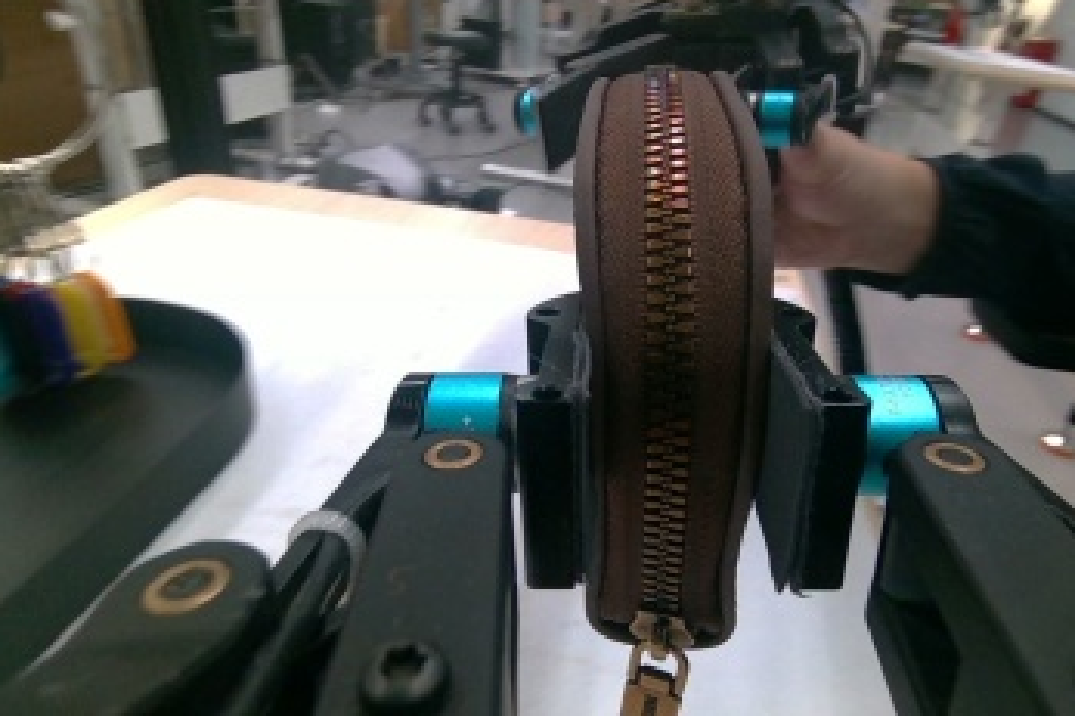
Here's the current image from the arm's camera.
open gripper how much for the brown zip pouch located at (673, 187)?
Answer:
Somewhere near 2.3 centimetres.
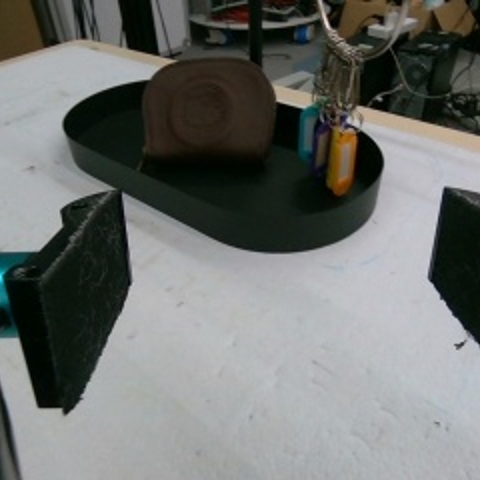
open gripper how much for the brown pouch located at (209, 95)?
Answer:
Somewhere near 10.9 centimetres.
